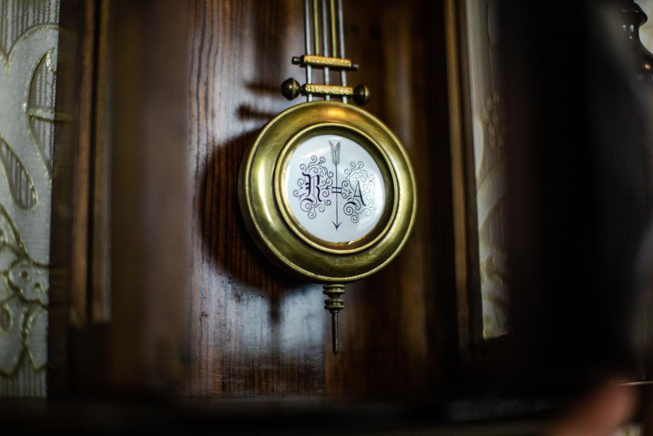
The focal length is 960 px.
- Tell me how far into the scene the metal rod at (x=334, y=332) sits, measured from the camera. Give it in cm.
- 59.8 centimetres
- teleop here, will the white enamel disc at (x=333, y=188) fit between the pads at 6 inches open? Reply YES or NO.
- YES
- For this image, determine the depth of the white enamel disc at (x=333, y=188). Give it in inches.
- 23.7 inches
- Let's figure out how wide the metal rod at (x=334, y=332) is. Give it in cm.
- 0.4 centimetres
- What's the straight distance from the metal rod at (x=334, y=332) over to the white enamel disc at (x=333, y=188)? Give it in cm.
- 9.0 centimetres
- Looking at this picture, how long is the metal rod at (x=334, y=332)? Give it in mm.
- 26 millimetres
